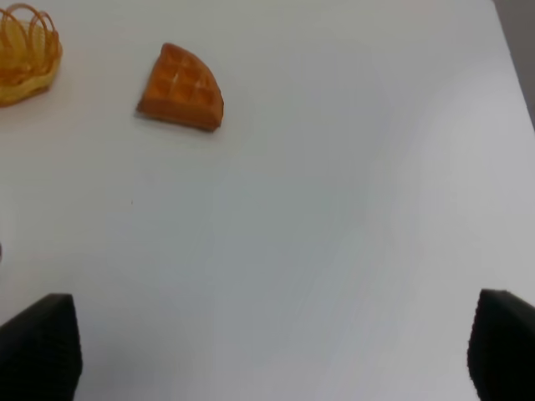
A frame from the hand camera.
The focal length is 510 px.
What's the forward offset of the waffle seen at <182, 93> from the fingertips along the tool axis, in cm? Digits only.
39.7

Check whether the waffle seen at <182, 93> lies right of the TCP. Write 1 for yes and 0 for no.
0

